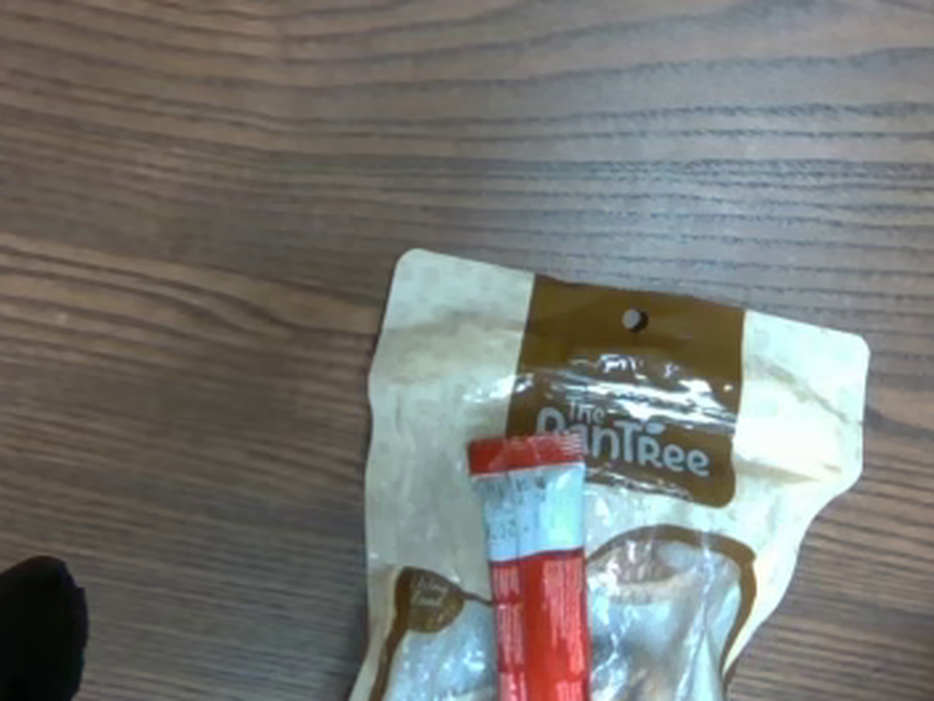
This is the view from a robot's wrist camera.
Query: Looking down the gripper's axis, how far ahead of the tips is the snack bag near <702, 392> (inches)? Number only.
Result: 6.1
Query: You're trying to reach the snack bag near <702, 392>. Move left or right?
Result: right
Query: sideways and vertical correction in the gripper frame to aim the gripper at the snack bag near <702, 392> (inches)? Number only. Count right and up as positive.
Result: [2.1, -2.7]
